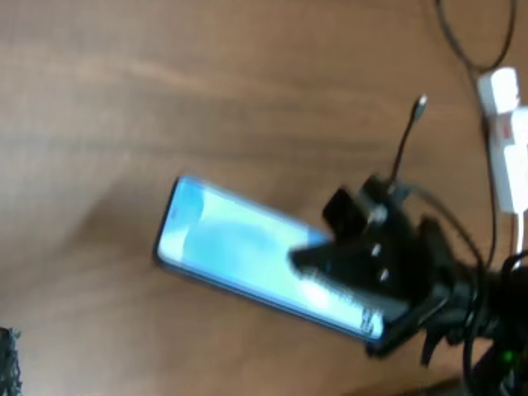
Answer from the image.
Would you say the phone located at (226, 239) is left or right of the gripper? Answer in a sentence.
From the hand's current position, the phone located at (226, 239) is to the left.

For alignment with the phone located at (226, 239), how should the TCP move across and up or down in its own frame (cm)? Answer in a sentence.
To line the gripper up with the phone located at (226, 239) in its own frame, it should move 2.1 centimetres left and 9.4 centimetres down.

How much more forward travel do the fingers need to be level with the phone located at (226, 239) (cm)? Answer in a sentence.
Along where the gripper points, the separation between its tips and the phone located at (226, 239) is 18.7 centimetres.

